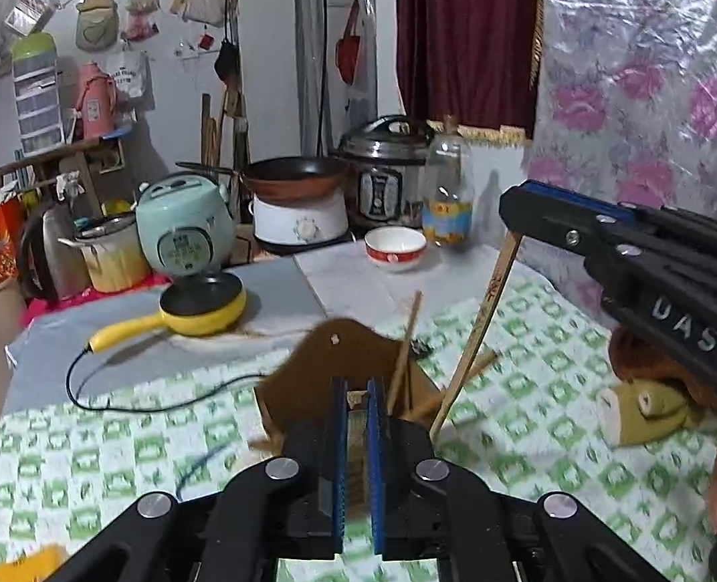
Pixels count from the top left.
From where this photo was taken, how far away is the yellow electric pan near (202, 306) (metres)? about 0.638 metres
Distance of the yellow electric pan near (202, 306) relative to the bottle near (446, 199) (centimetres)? about 52.3 centimetres
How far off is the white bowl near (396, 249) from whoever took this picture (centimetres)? about 78.8 centimetres
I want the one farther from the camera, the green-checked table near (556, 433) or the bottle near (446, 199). the bottle
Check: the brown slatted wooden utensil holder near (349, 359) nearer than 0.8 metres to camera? yep
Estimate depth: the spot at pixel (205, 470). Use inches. about 16.1 inches
